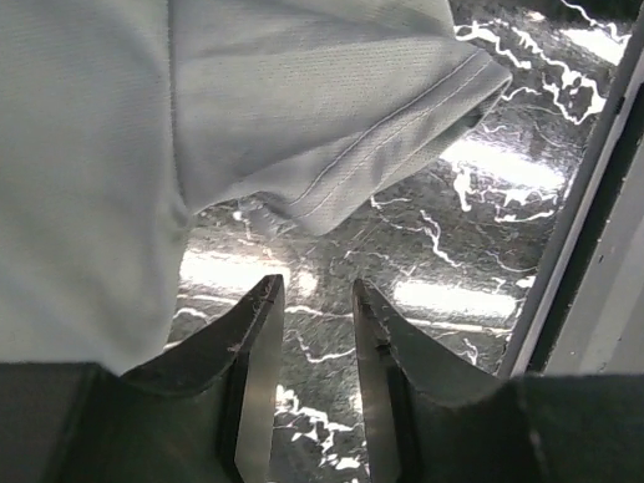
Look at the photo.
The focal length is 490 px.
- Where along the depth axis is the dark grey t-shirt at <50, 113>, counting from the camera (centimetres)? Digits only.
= 15.3
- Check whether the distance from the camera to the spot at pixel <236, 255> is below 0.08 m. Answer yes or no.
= No
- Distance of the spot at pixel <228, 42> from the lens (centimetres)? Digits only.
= 16.9
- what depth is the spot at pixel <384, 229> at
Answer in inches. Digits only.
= 8.9
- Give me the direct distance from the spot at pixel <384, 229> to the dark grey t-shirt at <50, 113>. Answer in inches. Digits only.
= 5.5
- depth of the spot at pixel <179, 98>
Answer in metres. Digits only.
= 0.168
